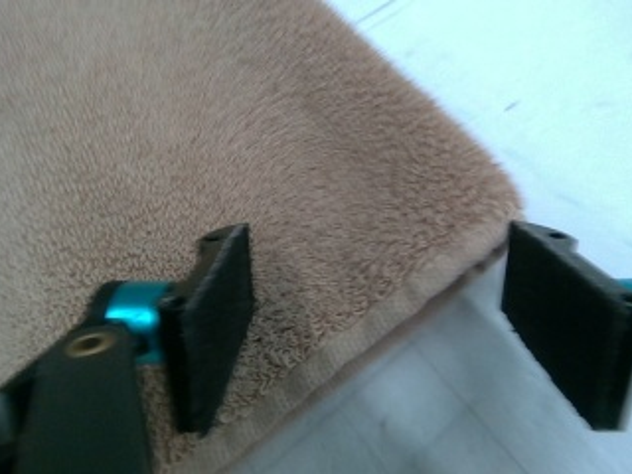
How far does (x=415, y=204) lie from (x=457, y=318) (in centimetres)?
3.3

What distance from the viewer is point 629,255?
4.38 inches

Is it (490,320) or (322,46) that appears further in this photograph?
(322,46)

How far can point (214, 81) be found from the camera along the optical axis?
0.16 m

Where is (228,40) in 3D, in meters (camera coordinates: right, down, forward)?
(-0.034, -0.076, 0.166)

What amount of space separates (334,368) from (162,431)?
0.04 meters

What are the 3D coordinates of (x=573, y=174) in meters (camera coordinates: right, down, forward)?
(0.075, -0.018, 0.122)

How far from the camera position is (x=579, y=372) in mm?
71

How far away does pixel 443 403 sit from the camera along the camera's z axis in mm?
106

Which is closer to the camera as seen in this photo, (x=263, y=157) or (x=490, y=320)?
(x=490, y=320)

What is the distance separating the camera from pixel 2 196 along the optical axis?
145 mm

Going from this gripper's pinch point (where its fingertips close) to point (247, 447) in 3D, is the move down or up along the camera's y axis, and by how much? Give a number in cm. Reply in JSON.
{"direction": "down", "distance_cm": 3.6}

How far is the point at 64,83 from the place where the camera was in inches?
6.70

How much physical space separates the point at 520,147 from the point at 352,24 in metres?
0.07

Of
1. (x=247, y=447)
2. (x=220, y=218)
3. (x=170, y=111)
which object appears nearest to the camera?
(x=247, y=447)

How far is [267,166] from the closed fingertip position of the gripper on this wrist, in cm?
4.8

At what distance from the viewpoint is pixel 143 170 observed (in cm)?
14.1

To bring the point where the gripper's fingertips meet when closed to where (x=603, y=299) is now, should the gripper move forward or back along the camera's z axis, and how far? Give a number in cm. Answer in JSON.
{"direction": "back", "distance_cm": 4.6}

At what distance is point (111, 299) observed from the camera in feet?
0.25

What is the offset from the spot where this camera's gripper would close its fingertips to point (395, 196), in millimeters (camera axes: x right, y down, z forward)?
(9, -20, 7)

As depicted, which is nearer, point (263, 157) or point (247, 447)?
point (247, 447)

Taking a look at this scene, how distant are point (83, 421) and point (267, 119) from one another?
4.51 inches

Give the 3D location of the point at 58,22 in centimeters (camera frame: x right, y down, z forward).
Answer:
(-10.3, -8.6, 17.4)

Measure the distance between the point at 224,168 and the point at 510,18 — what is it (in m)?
0.11

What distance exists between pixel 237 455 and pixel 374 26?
0.448 ft

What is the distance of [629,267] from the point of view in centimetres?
11.0

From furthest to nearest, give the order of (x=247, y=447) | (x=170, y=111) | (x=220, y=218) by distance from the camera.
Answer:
(x=170, y=111)
(x=220, y=218)
(x=247, y=447)
